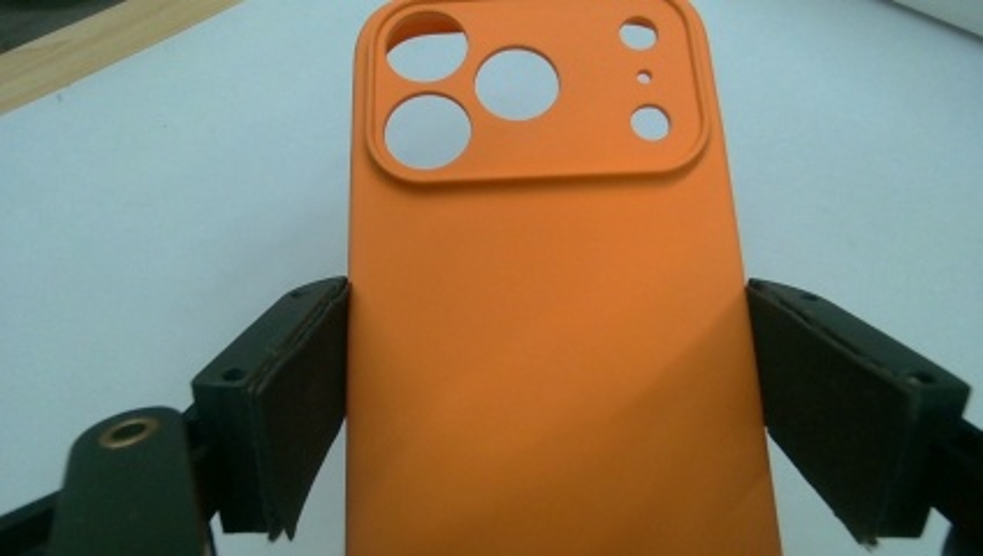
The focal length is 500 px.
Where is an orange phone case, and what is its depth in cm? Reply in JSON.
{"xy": [557, 432], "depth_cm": 7.8}
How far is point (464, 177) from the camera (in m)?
0.085
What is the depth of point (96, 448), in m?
0.056
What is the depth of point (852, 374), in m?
0.063
